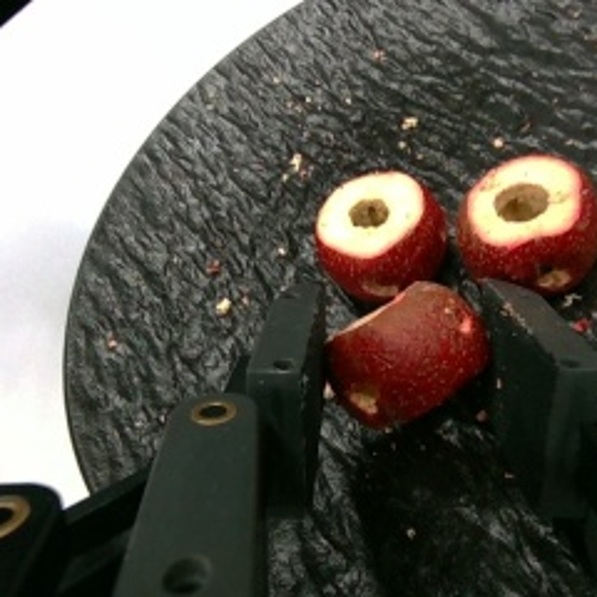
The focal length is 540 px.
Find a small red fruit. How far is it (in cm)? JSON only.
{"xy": [379, 222], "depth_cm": 13.2}
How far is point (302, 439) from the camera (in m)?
0.072
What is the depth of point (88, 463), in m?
0.128
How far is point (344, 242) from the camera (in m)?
0.123
